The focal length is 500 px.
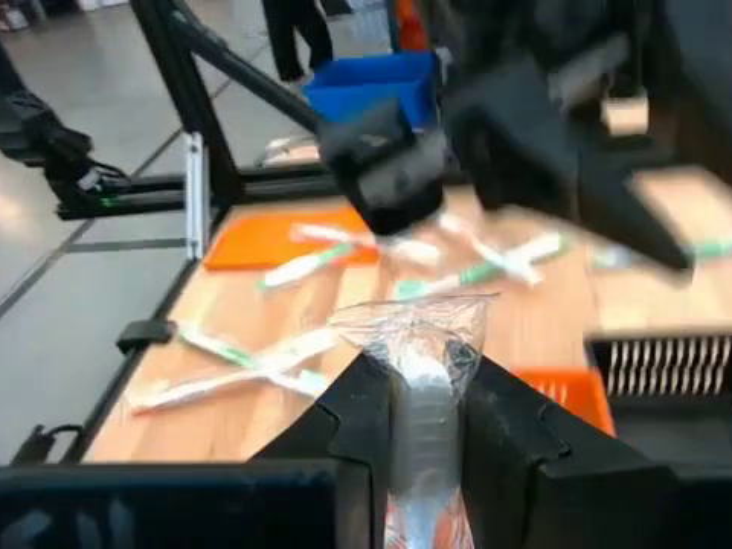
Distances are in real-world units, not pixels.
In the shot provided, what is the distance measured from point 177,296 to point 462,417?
0.504 m

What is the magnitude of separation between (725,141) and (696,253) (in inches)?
14.71

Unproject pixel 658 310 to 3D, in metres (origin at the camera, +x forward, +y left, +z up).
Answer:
(0.407, -0.242, -0.030)

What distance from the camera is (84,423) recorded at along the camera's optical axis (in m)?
0.426

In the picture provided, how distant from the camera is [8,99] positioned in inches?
23.66

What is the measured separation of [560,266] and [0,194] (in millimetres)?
3511

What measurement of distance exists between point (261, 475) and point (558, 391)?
319 millimetres

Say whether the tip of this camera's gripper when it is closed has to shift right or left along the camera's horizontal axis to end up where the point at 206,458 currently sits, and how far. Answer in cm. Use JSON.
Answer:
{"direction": "left", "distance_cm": 13.3}

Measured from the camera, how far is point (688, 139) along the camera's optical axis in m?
0.151

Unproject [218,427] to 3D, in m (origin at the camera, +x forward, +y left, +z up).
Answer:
(0.396, 0.119, -0.124)

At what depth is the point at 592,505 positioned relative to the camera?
0.154ft

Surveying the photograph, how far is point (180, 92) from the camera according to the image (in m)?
0.564

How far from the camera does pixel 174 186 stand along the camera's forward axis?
70.7 cm

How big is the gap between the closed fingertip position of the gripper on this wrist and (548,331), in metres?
0.334

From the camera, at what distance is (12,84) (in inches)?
23.88

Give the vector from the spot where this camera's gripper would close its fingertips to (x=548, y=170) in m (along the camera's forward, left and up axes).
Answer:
(0.038, -0.044, 0.050)

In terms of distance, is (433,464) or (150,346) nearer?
(433,464)

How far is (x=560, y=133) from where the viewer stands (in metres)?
0.146

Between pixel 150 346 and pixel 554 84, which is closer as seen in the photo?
pixel 554 84

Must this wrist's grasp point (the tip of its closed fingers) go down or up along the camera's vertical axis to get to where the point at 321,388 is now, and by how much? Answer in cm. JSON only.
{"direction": "down", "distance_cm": 7.3}

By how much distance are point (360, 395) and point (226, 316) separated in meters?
0.445

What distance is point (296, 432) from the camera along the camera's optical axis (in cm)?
6.5

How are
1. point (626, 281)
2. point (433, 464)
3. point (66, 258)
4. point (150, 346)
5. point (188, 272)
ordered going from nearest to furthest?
point (433, 464), point (626, 281), point (150, 346), point (188, 272), point (66, 258)

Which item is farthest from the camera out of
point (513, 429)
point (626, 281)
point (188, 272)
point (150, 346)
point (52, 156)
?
point (52, 156)

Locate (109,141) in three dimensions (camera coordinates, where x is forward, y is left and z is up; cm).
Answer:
(321.0, 168.7, 87.5)

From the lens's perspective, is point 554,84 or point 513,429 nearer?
point 513,429

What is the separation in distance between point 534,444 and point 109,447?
1.406 ft
